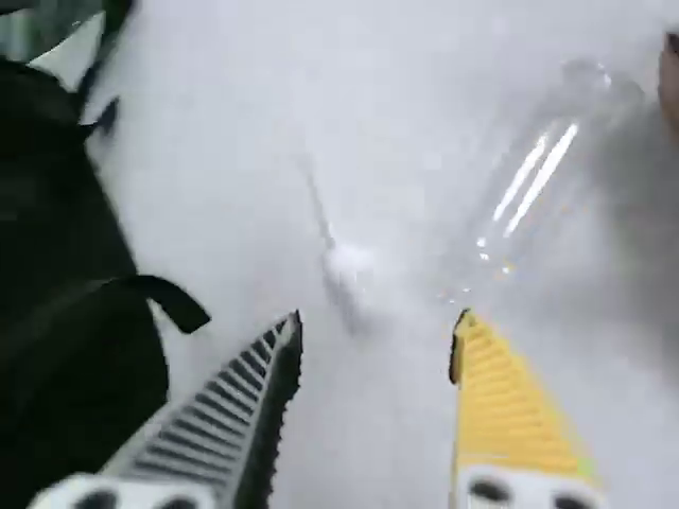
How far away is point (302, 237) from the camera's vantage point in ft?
0.92

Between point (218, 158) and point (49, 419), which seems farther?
point (218, 158)

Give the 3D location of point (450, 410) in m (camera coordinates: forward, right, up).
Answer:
(0.220, 0.050, -0.072)

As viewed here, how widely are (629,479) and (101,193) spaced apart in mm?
380

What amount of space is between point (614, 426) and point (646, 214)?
0.09 m

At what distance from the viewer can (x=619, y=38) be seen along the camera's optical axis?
0.712ft

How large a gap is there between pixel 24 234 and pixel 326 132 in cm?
22.1

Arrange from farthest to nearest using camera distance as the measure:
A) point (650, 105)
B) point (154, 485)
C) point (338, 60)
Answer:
point (338, 60)
point (650, 105)
point (154, 485)

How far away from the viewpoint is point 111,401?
0.29m

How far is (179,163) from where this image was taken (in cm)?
34.8

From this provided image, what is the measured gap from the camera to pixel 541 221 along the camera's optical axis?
0.22 metres

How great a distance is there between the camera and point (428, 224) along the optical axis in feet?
0.80

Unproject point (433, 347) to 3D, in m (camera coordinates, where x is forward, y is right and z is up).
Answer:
(0.229, 0.044, -0.044)

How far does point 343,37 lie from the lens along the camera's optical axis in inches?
11.70

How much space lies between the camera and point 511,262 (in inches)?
8.63

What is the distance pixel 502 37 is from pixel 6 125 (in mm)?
343

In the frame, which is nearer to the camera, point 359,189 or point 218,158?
point 359,189

